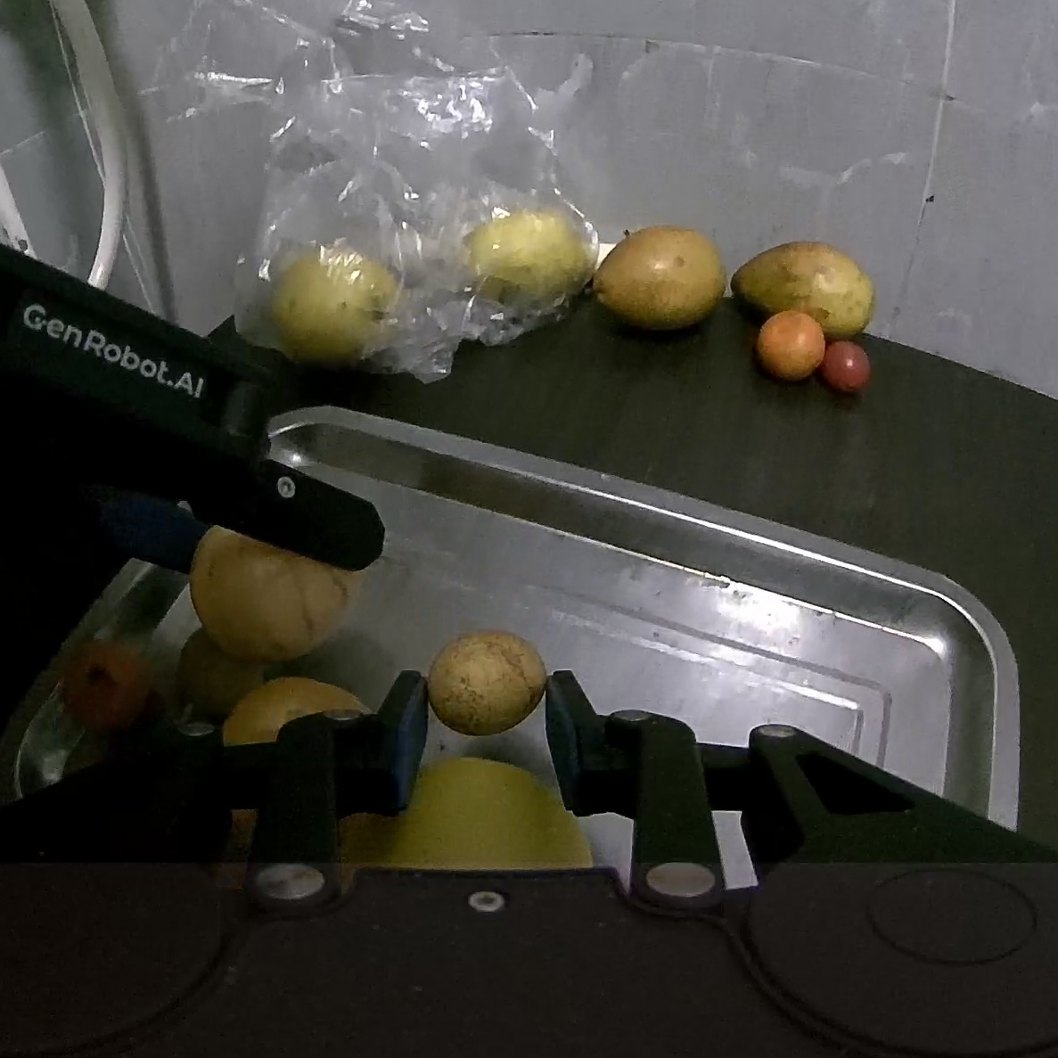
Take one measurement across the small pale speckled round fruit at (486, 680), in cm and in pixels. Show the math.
Physical size: about 2.1 cm
Endpoints: (474, 632), (500, 733)
Size in pixels = sqrt((500 - 474)^2 + (733 - 632)^2) = 104 px
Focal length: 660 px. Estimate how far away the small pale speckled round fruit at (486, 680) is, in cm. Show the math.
Depth = focal length * physical size / size in pixels = 660 * 2.1 / 104 = 13.3 cm
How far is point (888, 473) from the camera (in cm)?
24.8
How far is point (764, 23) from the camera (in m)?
0.225
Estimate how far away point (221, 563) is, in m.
0.175
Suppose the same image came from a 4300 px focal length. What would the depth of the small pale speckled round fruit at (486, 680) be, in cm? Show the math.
Depth = focal length * physical size / size in pixels = 4300 * 2.1 / 104 = 86.8 cm
